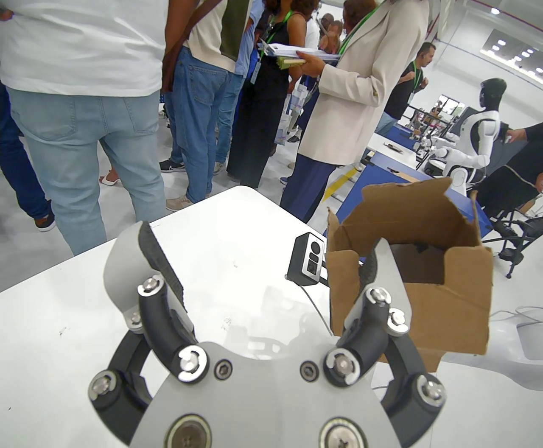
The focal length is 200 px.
Pixel x=183, y=144 vs pixel x=277, y=158: is the first one farther from the camera? Reply YES or NO.
NO
How far off is pixel x=385, y=300 from pixel x=277, y=158?
about 281.3cm
Pixel x=135, y=38 and pixel x=385, y=300: which is further from the camera?
pixel x=135, y=38
What depth does the camera see pixel x=96, y=285 at?
about 37.0cm
Pixel x=340, y=403 and pixel x=201, y=132: which is further from the camera?
pixel x=201, y=132
Report the point-to-point distance between pixel x=135, y=38 and pixel x=201, y=132.
about 67.3cm
